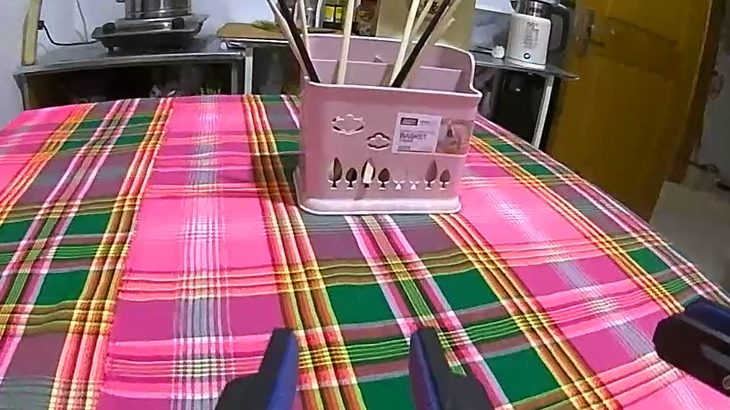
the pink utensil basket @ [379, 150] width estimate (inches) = 5.7
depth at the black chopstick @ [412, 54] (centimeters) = 33.7
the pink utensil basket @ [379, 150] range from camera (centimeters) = 36.1
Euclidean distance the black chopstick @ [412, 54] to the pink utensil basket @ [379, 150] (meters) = 0.083
